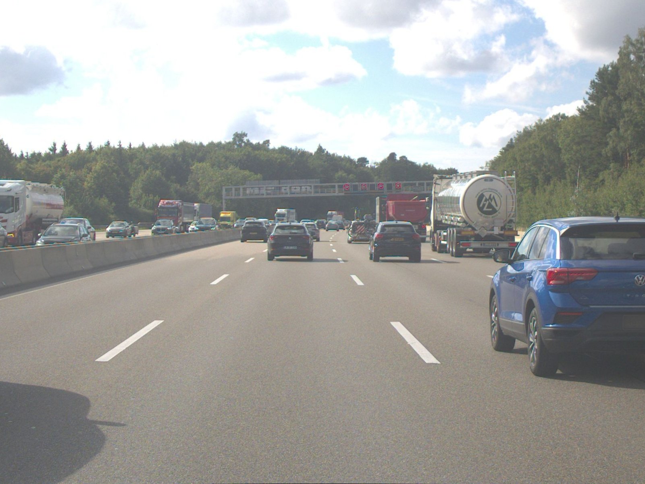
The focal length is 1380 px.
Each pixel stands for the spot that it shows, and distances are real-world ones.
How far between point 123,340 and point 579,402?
7.42 m

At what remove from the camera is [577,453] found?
9.21m

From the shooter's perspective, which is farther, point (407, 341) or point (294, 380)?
point (407, 341)

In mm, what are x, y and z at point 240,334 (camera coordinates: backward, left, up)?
(-18363, 1086, -1225)

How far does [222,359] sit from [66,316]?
22.4 ft

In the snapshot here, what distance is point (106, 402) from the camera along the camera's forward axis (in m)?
11.4

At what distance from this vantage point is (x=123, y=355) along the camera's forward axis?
606 inches

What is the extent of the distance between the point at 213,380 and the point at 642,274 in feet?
13.7

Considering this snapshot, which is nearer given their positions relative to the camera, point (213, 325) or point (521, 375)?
point (521, 375)

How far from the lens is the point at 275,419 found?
10.6m

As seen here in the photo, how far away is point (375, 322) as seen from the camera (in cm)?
2079

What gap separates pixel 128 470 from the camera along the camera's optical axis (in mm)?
8407

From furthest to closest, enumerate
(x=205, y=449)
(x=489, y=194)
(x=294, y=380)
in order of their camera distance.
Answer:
(x=489, y=194), (x=294, y=380), (x=205, y=449)

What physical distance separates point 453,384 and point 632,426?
2.71m

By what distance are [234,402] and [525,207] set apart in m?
45.4

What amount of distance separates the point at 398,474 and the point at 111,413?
11.0 ft

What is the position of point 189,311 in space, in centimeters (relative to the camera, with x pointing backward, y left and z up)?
(-2292, 221, -114)

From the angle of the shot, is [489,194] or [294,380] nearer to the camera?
[294,380]

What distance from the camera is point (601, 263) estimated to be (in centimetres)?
1169

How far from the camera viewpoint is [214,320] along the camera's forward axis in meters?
20.8

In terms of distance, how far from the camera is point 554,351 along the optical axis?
12.8 meters

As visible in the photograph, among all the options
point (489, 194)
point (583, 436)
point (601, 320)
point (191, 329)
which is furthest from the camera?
point (489, 194)

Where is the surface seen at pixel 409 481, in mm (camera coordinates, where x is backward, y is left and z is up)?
(-8084, -509, -1392)
